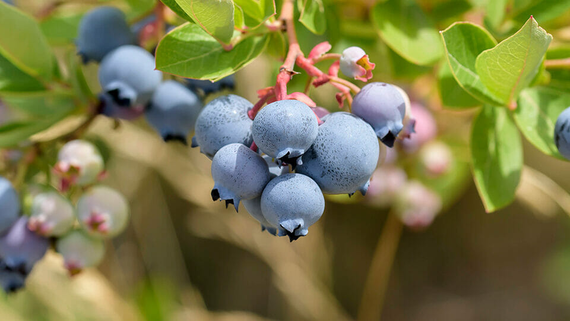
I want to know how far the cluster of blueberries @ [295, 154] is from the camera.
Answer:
0.121 metres
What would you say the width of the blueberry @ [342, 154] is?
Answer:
0.015 metres
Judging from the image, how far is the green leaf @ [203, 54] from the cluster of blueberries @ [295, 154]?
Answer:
0.036 metres
